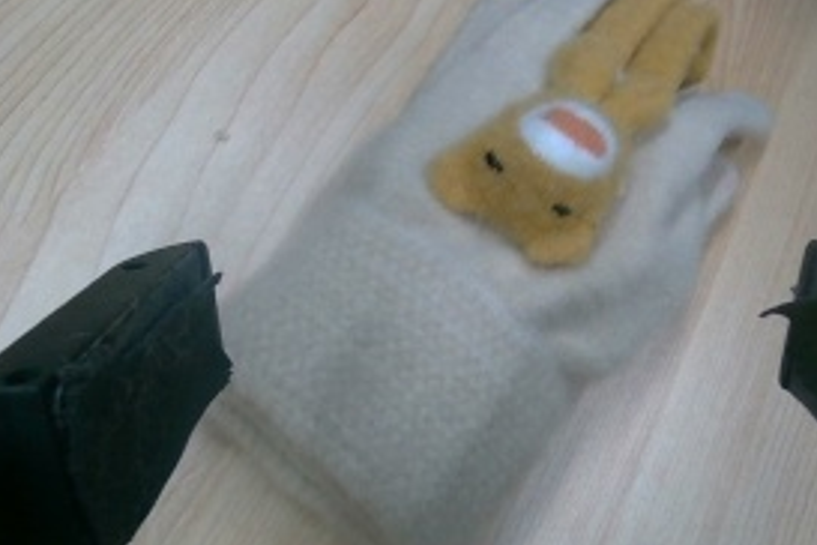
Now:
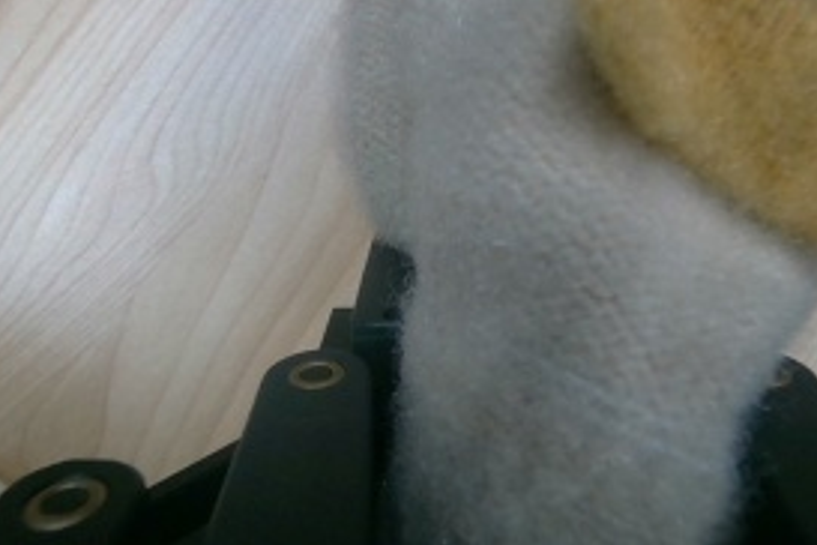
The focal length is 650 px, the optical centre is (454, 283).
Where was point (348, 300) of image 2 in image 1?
hidden
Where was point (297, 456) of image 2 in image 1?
on the gripper
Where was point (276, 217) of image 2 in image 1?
[43, 311]
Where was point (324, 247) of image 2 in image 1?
hidden
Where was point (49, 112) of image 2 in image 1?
out of view
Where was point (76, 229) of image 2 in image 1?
out of view
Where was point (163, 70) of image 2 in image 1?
out of view
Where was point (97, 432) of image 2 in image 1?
out of view
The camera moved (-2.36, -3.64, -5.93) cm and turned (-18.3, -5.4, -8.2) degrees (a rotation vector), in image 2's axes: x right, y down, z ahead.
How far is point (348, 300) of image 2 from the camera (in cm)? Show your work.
Same point in image 1: hidden, so can't triangulate
Depth ≈ 22.3 cm
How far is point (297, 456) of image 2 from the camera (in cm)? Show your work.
Same point in image 1: it moves with the camera, so can't triangulate
Depth ≈ 6.4 cm
